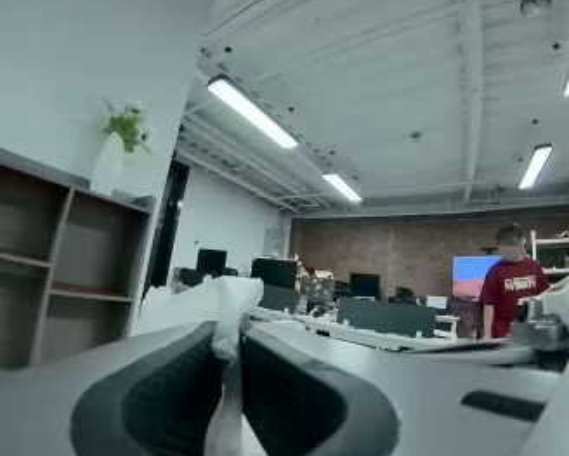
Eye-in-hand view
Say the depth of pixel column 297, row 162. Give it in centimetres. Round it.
Approx. 385 cm
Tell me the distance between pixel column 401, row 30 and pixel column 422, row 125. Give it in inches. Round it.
Approx. 52 in
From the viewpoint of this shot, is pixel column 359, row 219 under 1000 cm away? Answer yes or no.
Yes
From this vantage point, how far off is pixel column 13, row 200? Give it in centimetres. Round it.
Approx. 46 cm
